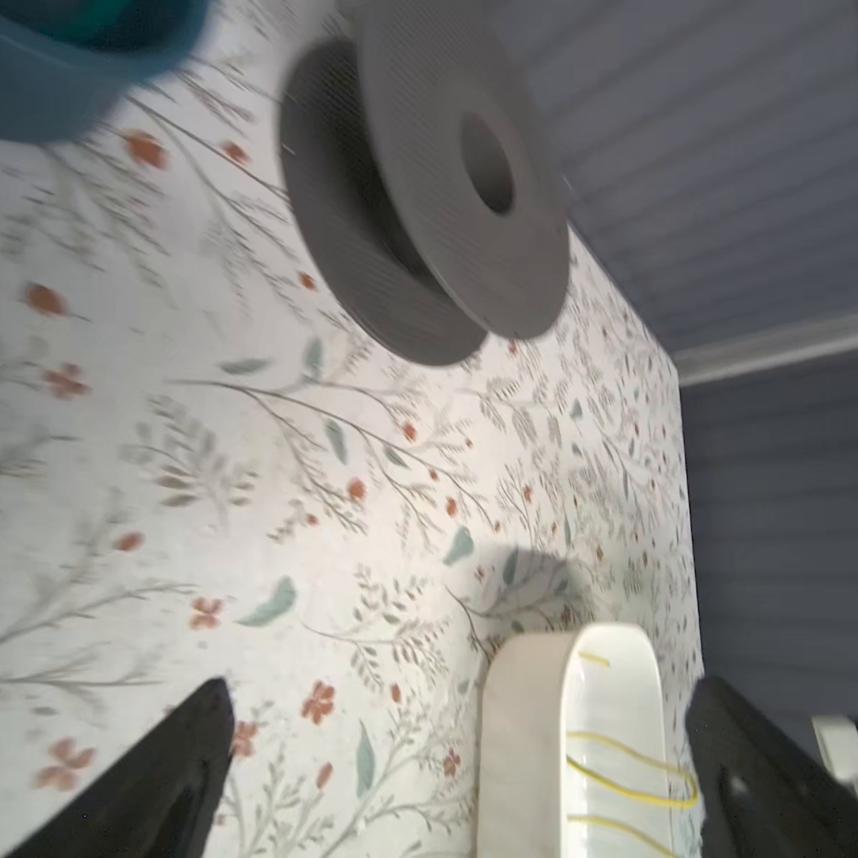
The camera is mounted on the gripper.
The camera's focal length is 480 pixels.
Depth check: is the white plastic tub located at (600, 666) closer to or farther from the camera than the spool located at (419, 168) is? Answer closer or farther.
farther
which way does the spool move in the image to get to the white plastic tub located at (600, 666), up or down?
down
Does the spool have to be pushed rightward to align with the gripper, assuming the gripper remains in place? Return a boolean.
true
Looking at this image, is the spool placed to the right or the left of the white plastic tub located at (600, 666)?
left
